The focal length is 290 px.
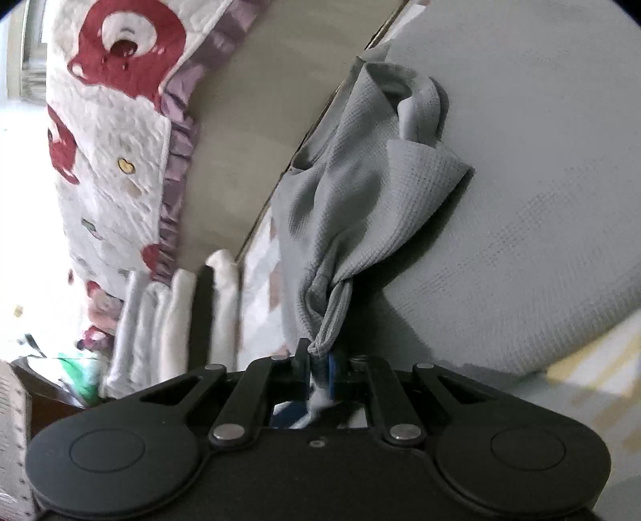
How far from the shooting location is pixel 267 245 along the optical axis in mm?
518

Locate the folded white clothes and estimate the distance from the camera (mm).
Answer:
(168,321), 516 mm

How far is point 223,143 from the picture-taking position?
480 mm

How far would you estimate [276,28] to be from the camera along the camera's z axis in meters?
0.314

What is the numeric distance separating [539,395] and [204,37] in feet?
1.691

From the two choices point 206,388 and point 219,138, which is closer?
point 206,388

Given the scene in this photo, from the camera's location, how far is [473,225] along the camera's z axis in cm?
15.1

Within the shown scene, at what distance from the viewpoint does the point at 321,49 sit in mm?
350

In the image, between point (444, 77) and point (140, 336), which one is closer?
point (444, 77)

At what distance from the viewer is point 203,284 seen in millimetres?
622

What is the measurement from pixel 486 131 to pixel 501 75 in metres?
0.051

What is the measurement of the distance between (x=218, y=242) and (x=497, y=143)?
66.3 centimetres

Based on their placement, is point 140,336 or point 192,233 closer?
point 140,336

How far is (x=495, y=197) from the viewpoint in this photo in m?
0.141

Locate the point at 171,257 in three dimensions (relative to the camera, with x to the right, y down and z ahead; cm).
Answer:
(-38.3, -5.0, 72.3)

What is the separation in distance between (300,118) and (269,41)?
0.491 feet

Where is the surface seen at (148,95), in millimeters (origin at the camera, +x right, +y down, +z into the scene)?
(-250, -270, 330)

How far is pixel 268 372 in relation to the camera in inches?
3.43
